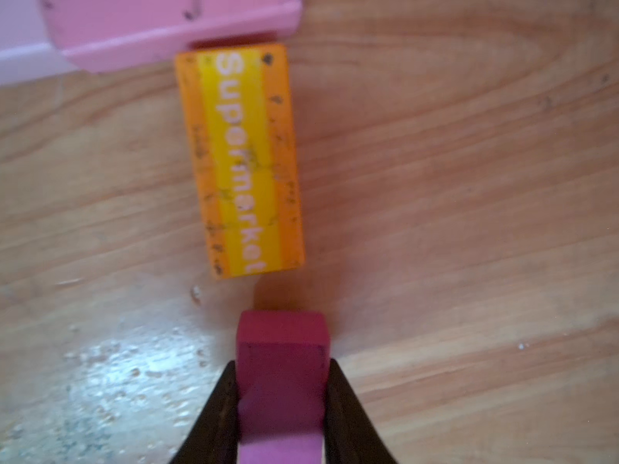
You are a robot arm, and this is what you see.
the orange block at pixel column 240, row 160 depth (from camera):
7 cm.
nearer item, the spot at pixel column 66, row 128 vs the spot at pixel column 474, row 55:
The spot at pixel column 66, row 128.
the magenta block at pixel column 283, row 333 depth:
8 cm.
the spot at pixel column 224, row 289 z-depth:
9 cm.
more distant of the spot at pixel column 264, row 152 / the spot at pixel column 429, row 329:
The spot at pixel column 429, row 329.
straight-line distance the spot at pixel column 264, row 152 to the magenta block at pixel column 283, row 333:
5 cm.
